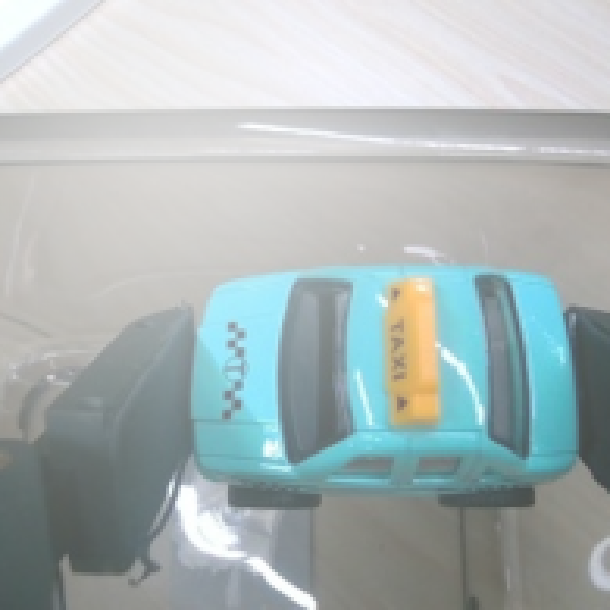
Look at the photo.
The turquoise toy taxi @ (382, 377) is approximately 0.034 m in width.
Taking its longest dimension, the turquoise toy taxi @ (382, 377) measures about 0.059 m.
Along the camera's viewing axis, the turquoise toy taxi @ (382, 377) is 0.080 m out.
